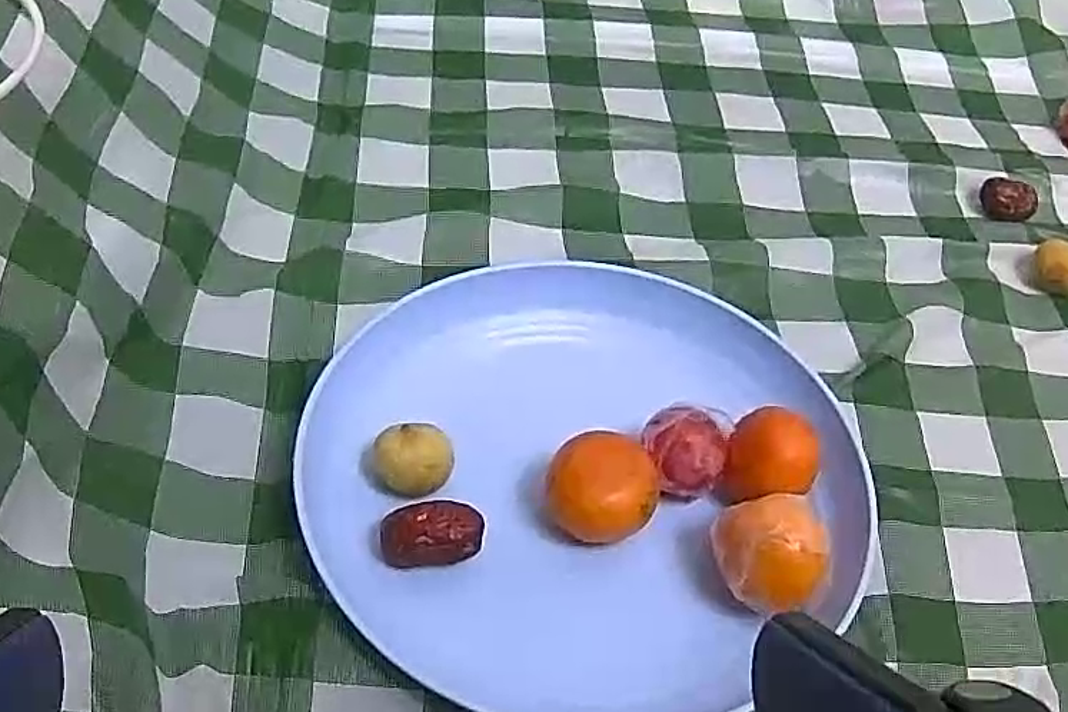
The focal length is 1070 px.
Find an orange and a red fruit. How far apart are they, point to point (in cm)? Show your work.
Orange: at (601, 495), depth ~ 33.7 cm
Red fruit: at (688, 436), depth ~ 35.1 cm
Offset in the image plane ~ 3.7 cm
Depth offset = 35.1 - 33.7 = 1.4 cm
Straight-line distance = sqrt(offset in the image plane**2 + depth offset**2) = sqrt(3.7**2 + 1.4**2) = 4.0 cm
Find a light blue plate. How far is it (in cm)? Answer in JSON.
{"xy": [616, 644], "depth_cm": 32.9}
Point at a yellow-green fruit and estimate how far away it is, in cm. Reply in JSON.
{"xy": [411, 456], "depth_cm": 35.3}
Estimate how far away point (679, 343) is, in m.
0.41
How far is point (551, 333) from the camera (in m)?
0.41
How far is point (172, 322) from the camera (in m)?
0.40
